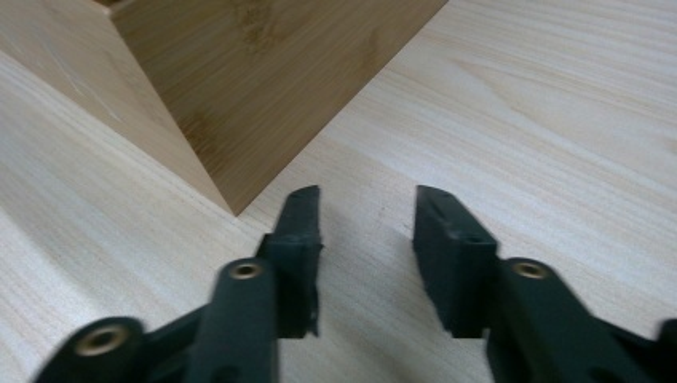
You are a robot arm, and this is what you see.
Query: depth from camera for pixel (232, 80)
Give it in cm.
Result: 9.0
Query: From this vantage point, how far off is pixel (56, 141) (cm)?
Result: 14.9
Query: Pixel (637, 278) — depth (cm)?
Result: 10.5
Query: Identify the one closer to the camera: pixel (548, 208) or pixel (205, 125).
Result: pixel (205, 125)
Query: How far off is pixel (158, 319) from whoever took this picture (cm)?
Result: 10.5
Query: What's the distance to pixel (265, 163) from the camera position (cm)?
Result: 12.1
